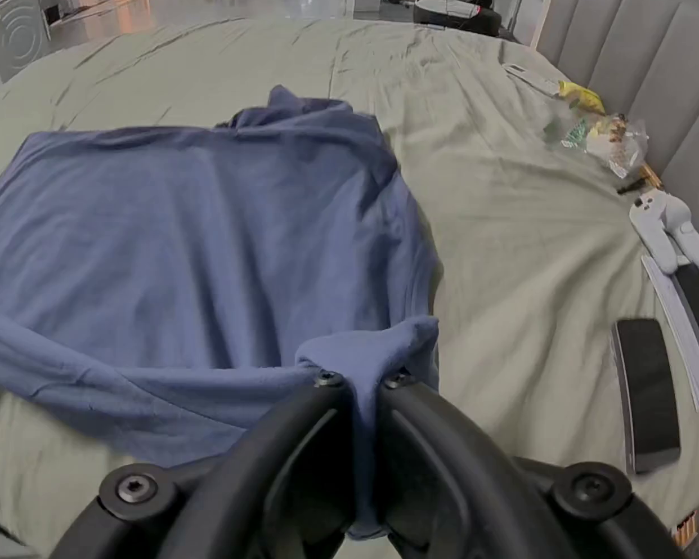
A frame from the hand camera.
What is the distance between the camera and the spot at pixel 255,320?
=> 24.4 centimeters
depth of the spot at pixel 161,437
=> 18.0 centimeters
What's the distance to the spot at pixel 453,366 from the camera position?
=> 23.6 centimeters
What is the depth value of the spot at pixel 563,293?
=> 26.9 centimeters
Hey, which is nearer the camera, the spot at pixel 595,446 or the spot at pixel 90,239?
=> the spot at pixel 595,446
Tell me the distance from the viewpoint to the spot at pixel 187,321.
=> 24.0 centimeters
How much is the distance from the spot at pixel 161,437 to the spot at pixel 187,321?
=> 9.6 centimeters
